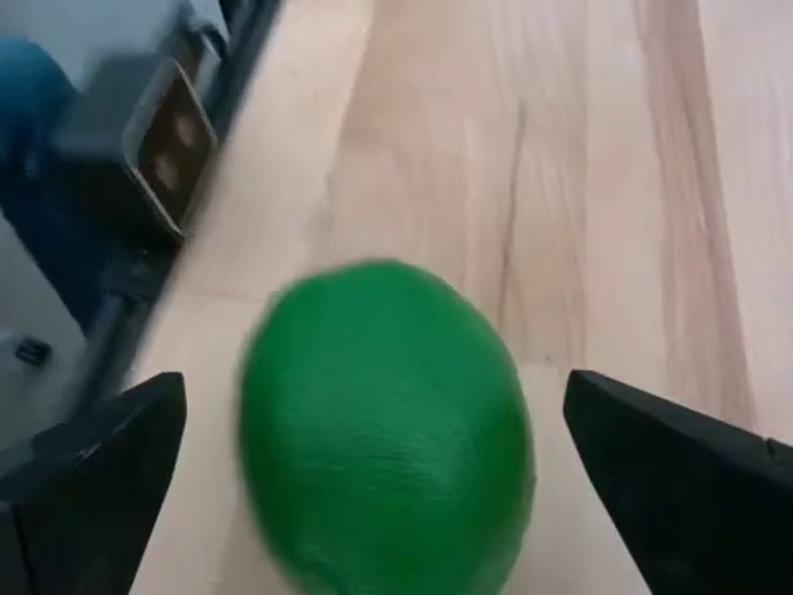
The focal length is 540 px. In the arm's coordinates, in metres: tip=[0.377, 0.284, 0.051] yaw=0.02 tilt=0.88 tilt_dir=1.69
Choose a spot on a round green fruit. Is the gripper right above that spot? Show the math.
Round green fruit: at (389, 453)
Where the gripper would land: (375, 391)
Gap right in the picture ≈ 0.002 m
Gap up in the picture ≈ -0.014 m
Picture right, in the arm's axes = (cos(yaw), sin(yaw)) = (cos(0.02), sin(0.02)) = (1.000, 0.020)
Picture up, in the arm's axes = (-sin(yaw), cos(yaw)) = (-0.020, 1.000)
Move = gap right × picture right + gap up × picture up = 0.002 × (1.000, 0.020) + (-0.014) × (-0.020, 1.000) = (0.002, -0.014) m
Goal = tip + move = (0.377, 0.284) + (0.002, -0.014) = (0.379, 0.270) m
Distance to move = √(0.002² + (-0.014)²) = 0.014 m
Lined up (within 0.02 m)? 0.014 < 0.02, so yes
